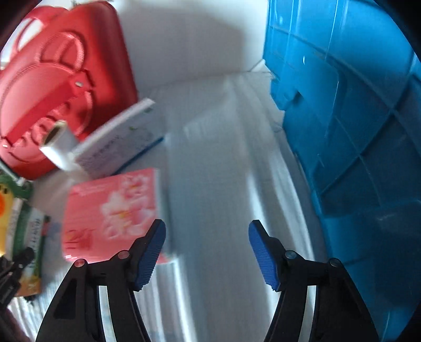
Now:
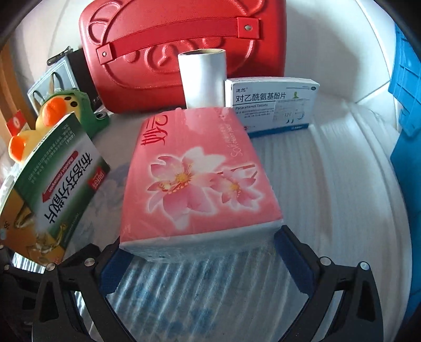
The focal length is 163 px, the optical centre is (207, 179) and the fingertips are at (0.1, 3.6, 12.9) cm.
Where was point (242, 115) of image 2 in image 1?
[96, 170]
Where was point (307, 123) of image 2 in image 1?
[162, 136]
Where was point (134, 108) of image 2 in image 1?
[42, 173]
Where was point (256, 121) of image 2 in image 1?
[109, 167]
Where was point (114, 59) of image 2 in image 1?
[13, 147]
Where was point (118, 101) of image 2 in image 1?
[30, 172]
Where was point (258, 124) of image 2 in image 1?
[112, 167]
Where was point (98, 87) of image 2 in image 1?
[14, 167]
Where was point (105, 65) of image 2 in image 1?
[10, 153]
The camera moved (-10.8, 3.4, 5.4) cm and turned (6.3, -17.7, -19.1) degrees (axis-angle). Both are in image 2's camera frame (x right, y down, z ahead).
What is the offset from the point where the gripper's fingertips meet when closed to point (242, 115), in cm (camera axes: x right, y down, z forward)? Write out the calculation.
In image 1: (96, 170)
Lens distortion: too large to triangulate
Depth: about 14.8 cm
Right of the camera: about 3.4 cm
Down from the camera: about -6.3 cm
From the fingertips = (right, down, depth) - fingertips = (3.4, -6.3, 14.8) - (0.1, 3.6, 12.9) = (3.3, -9.9, 1.9) cm
Between the fingers? no
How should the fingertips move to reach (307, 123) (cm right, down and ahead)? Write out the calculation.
In image 1: (162, 136)
Lens distortion: too large to triangulate
Depth: about 18.2 cm
Right of the camera: about 13.8 cm
Down from the camera: about -7.7 cm
From the fingertips = (right, down, depth) - fingertips = (13.8, -7.7, 18.2) - (0.1, 3.6, 12.9) = (13.7, -11.3, 5.3) cm
Between the fingers? no
